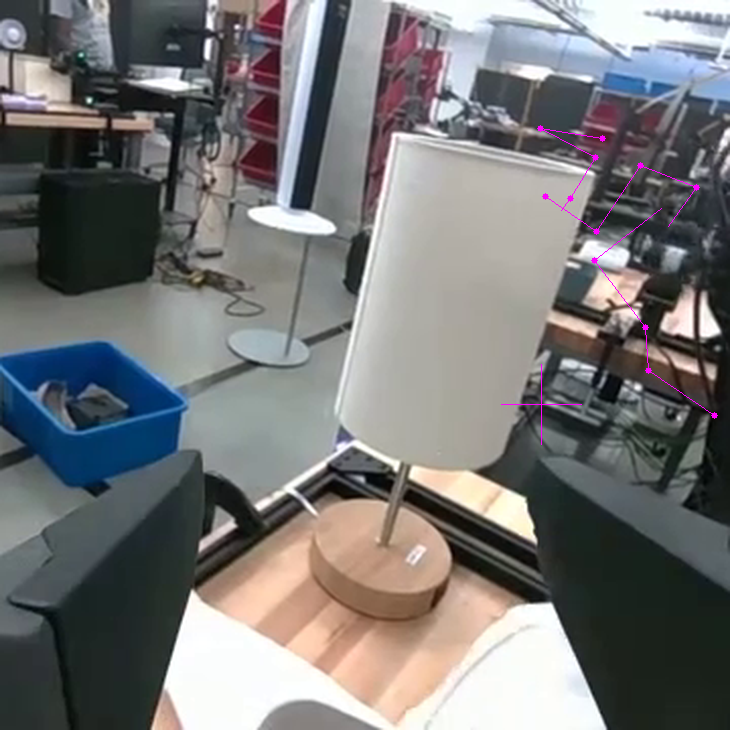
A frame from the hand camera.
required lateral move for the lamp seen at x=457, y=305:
right
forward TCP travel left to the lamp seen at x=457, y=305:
37.0 cm
